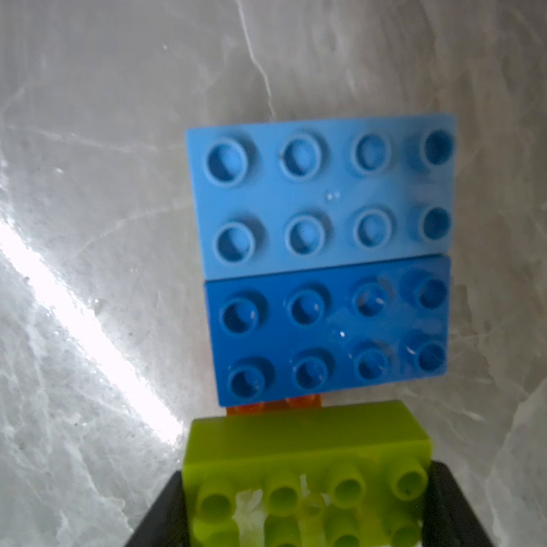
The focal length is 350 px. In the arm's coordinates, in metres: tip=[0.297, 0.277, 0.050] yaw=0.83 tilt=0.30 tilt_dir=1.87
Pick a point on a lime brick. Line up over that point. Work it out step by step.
Lime brick: at (306, 441)
Spot straight below the gripper: (281, 492)
Gap right in the picture ≈ 0.005 m
Gap up in the picture ≈ 0.018 m
Picture right, in the arm's axes = (cos(yaw), sin(yaw)) = (cos(0.83), sin(0.83)) = (0.675, 0.738)
Picture up, in the arm's axes = (-sin(yaw), cos(yaw)) = (-0.738, 0.675)
Move = gap right × picture right + gap up × picture up = 0.005 × (0.675, 0.738) + 0.018 × (-0.738, 0.675) = (-0.010, 0.016) m
Goal = tip + move = (0.297, 0.277) + (-0.010, 0.016) = (0.287, 0.293) m
Length of the move = √((-0.010)² + 0.016²) = 0.019 m
Lined up to begin with (within 0.02 m)? 0.019 < 0.02, so yes
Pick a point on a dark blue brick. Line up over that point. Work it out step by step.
Dark blue brick: at (327, 329)
Spot straight below the gripper: (281, 492)
Gap right in the picture ≈ 0.010 m
Gap up in the picture ≈ 0.043 m
Picture right, in the arm's axes = (cos(yaw), sin(yaw)) = (cos(0.83), sin(0.83)) = (0.675, 0.738)
Picture up, in the arm's axes = (-sin(yaw), cos(yaw)) = (-0.738, 0.675)
Move = gap right × picture right + gap up × picture up = 0.010 × (0.675, 0.738) + 0.043 × (-0.738, 0.675) = (-0.025, 0.036) m
Goal = tip + move = (0.297, 0.277) + (-0.025, 0.036) = (0.272, 0.313) m
Length of the move = √((-0.025)² + 0.036²) = 0.044 m
Lined up to begin with (within 0.02 m)? 0.044 ≥ 0.02, so no
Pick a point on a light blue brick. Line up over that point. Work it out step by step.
Light blue brick: at (321, 191)
Spot straight below the gripper: (281, 492)
Gap right in the picture ≈ 0.008 m
Gap up in the picture ≈ 0.074 m
Picture right, in the arm's axes = (cos(yaw), sin(yaw)) = (cos(0.83), sin(0.83)) = (0.675, 0.738)
Picture up, in the arm's axes = (-sin(yaw), cos(yaw)) = (-0.738, 0.675)
Move = gap right × picture right + gap up × picture up = 0.008 × (0.675, 0.738) + 0.074 × (-0.738, 0.675) = (-0.049, 0.056) m
Goal = tip + move = (0.297, 0.277) + (-0.049, 0.056) = (0.248, 0.333) m
Length of the move = √((-0.049)² + 0.056²) = 0.074 m
Lined up to begin with (within 0.02 m)? 0.074 ≥ 0.02, so no
